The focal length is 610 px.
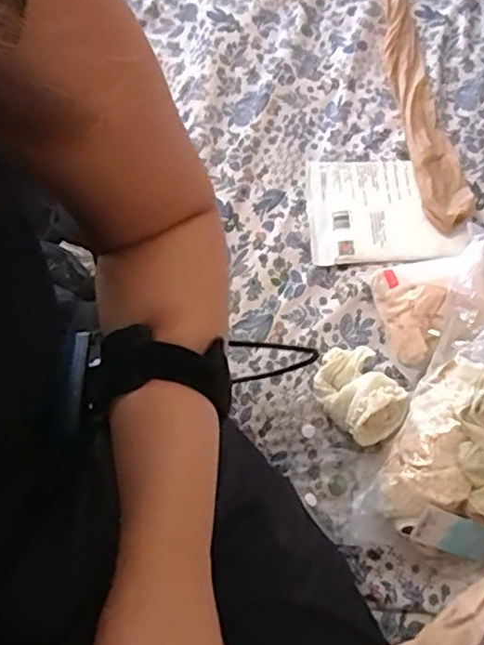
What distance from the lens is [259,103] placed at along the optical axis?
0.735 metres

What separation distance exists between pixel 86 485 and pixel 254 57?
0.566 meters

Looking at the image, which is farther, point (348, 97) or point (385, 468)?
point (348, 97)

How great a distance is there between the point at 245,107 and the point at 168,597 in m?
0.603

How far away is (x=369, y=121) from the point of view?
0.717m

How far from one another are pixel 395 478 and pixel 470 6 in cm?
67.3

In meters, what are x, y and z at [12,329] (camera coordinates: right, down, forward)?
(-0.159, 0.004, 0.450)

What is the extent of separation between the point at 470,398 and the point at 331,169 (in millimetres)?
308

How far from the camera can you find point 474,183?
67.8 centimetres

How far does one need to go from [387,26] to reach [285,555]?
26.31 inches

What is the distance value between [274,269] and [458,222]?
0.201 m

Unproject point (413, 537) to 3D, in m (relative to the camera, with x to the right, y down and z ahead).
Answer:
(0.140, 0.174, 0.496)

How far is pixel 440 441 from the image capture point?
495 millimetres

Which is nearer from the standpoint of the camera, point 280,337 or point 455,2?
point 280,337

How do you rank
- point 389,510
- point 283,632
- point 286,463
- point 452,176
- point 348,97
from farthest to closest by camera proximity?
point 348,97 → point 452,176 → point 286,463 → point 389,510 → point 283,632

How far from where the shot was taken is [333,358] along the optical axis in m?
0.577

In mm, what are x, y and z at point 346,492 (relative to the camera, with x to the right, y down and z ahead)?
(96, 153, 556)

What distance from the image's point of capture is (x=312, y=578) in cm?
48.5

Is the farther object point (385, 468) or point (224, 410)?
point (385, 468)

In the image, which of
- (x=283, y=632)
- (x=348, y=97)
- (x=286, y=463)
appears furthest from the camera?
(x=348, y=97)

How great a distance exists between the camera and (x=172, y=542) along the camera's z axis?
0.883ft

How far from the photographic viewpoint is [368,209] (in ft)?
2.132

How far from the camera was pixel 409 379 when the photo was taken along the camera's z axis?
0.576m
